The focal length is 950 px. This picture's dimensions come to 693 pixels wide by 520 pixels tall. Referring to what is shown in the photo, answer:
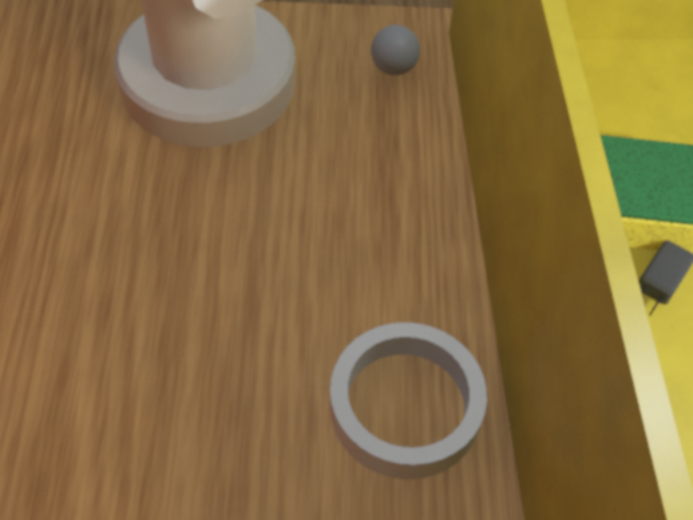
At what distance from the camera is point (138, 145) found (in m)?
0.73

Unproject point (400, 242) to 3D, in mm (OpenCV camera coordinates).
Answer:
(39, -12, 685)

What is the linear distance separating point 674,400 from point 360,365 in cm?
20.5

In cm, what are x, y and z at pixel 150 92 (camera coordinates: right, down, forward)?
(-14.6, -12.5, 71.1)

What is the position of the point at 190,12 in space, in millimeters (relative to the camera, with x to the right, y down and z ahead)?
(-107, -169, 653)

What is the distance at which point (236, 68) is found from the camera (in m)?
0.71

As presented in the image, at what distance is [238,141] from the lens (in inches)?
28.65

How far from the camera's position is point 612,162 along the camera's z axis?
678 millimetres

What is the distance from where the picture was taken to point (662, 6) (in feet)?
2.55

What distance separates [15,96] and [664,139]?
1.674 ft

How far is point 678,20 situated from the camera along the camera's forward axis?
0.79 m

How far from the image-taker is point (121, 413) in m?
0.60

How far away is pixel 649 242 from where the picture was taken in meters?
0.68

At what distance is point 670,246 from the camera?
665mm

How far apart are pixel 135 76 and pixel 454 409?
0.34 m
